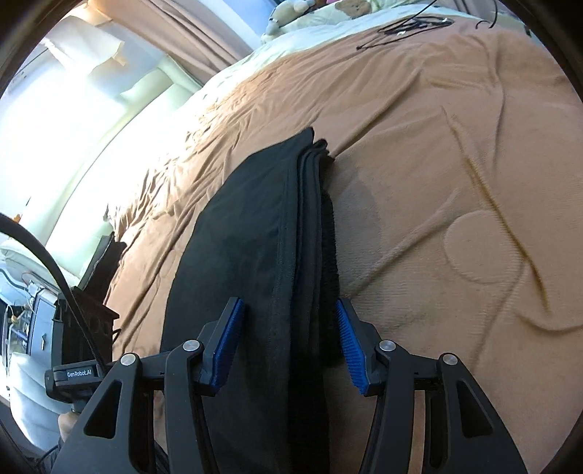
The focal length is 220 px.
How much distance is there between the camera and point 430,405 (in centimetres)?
5.2

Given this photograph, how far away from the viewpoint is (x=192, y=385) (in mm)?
56

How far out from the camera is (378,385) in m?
0.06

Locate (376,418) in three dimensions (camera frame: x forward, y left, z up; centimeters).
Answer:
(4.7, -2.5, -4.8)

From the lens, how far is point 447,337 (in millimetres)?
94

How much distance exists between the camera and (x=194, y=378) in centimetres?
6.1

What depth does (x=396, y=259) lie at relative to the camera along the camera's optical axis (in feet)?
0.44

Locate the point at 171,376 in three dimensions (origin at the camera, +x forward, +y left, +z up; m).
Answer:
(0.057, 0.036, -0.041)

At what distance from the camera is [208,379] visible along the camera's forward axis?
6.2 cm

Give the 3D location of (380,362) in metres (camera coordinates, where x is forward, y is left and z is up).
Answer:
(0.068, -0.033, -0.042)

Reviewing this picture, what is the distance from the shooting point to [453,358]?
0.06 metres

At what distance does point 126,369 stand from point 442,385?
105 mm

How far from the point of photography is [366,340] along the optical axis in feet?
0.26

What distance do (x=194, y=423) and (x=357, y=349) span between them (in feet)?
0.20
